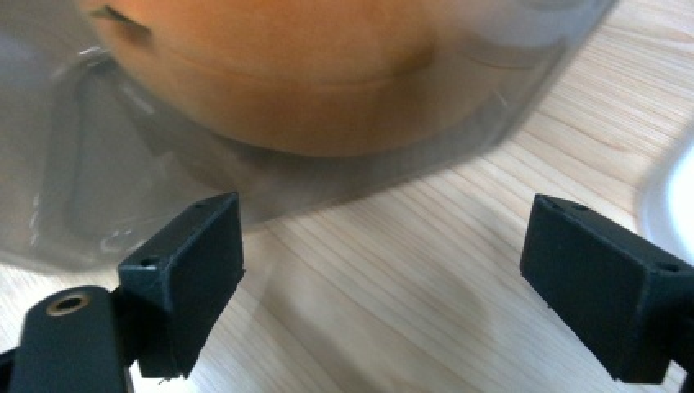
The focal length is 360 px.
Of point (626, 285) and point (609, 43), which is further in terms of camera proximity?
point (609, 43)

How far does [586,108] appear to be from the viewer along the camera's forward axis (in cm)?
15.6

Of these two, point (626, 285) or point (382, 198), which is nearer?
point (626, 285)

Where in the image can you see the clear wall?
(311, 74)

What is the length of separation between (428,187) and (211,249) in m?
0.088

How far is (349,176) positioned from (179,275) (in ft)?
0.287

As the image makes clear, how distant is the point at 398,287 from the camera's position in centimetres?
11.7

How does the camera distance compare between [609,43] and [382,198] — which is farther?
[609,43]

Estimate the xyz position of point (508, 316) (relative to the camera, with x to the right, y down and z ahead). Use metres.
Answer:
(0.051, 0.038, 0.111)

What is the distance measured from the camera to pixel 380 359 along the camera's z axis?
0.347 feet

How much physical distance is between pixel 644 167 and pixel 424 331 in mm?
112

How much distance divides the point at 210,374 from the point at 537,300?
0.104 meters

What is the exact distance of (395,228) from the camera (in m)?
0.128

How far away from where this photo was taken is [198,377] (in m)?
0.104

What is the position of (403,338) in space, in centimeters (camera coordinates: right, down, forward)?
(1.7, 4.3, 10.9)

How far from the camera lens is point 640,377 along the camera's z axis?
6.3 cm

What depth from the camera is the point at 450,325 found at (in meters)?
0.110

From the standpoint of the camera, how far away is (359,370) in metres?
0.104
